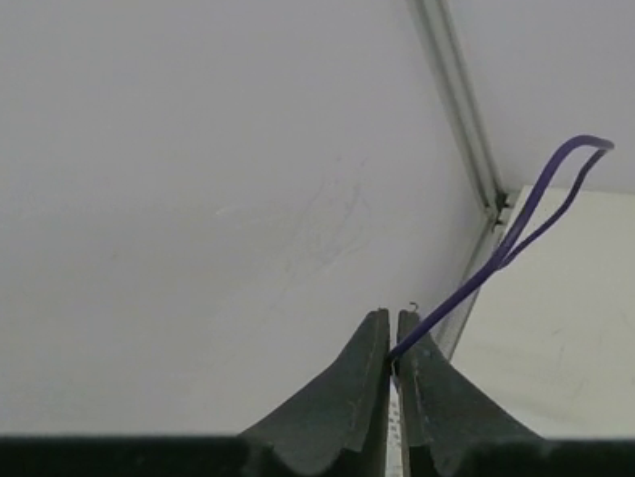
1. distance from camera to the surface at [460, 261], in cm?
83.0 cm.
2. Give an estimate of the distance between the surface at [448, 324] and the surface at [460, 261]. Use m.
0.103 m.
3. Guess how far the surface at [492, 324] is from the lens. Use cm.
72.0 cm.
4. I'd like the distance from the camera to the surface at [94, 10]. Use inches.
15.3 in.
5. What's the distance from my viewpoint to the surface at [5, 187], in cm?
36.4 cm.
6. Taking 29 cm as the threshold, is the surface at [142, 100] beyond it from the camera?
Yes.
